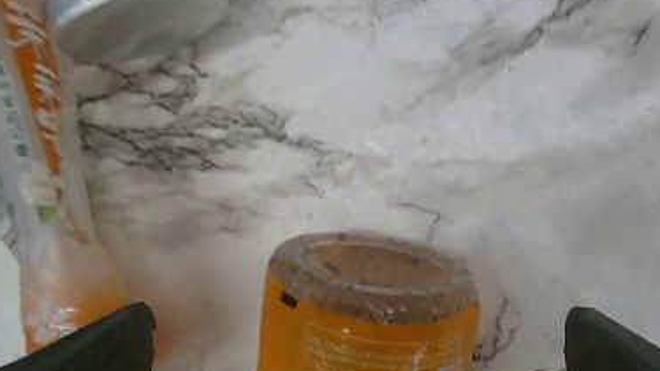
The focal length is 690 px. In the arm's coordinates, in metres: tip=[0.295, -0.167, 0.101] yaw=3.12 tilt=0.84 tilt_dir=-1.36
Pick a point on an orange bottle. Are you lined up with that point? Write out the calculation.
Orange bottle: pixel (370, 319)
Spot straight below the gripper: (390, 303)
Gap right in the picture ≈ -0.004 m
Gap up in the picture ≈ -0.004 m
Picture right, in the arm's axes = (cos(yaw), sin(yaw)) = (cos(3.12), sin(3.12)) = (-1.000, 0.022)
Picture up, in the arm's axes = (-sin(yaw), cos(yaw)) = (-0.022, -1.000)
Move = gap right × picture right + gap up × picture up = -0.004 × (-1.000, 0.022) + (-0.004) × (-0.022, -1.000) = (0.004, 0.004) m
Goal = tip + move = (0.295, -0.167) + (0.004, 0.004) = (0.299, -0.163) m
Length of the move = √(0.004² + 0.004²) = 0.006 m
Lined up (within 0.02 m)? 0.006 < 0.02, so yes
